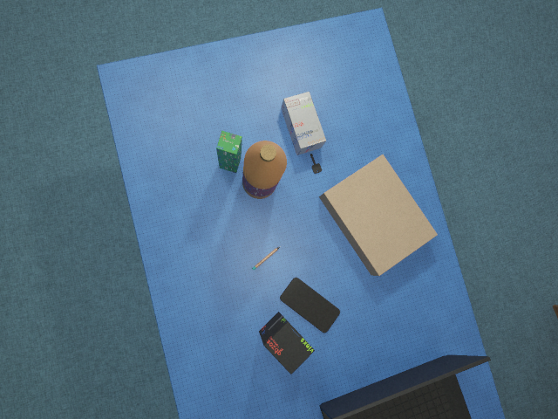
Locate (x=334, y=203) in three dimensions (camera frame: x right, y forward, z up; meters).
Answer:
(0.134, 1.094, 0.014)

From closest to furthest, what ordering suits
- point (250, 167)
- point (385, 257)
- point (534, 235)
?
1. point (250, 167)
2. point (385, 257)
3. point (534, 235)

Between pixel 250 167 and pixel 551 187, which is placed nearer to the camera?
pixel 250 167

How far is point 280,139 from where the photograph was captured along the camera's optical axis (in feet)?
3.84

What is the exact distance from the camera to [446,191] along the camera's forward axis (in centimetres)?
184.7

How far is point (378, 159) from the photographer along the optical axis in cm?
111.8

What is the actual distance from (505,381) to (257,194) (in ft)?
4.51

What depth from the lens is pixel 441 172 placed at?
1855mm

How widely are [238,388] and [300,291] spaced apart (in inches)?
10.75

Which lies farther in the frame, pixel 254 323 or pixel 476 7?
pixel 476 7

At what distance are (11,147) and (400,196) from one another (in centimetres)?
145.0

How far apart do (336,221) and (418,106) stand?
96.8cm

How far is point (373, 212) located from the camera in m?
1.10

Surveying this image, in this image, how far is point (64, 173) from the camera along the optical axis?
5.608 ft

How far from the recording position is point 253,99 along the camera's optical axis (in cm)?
117.6

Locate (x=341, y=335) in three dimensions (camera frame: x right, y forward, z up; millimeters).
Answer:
(156, 1125, -315)

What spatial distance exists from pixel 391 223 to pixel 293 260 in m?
0.26

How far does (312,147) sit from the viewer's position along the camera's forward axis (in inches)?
44.37

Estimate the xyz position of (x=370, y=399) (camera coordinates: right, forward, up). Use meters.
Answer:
(0.191, 0.936, -0.394)

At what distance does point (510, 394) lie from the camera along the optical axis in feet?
5.82

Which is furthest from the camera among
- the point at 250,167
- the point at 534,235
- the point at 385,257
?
the point at 534,235

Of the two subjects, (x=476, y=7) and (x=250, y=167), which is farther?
(x=476, y=7)

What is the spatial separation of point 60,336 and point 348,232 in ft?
3.85
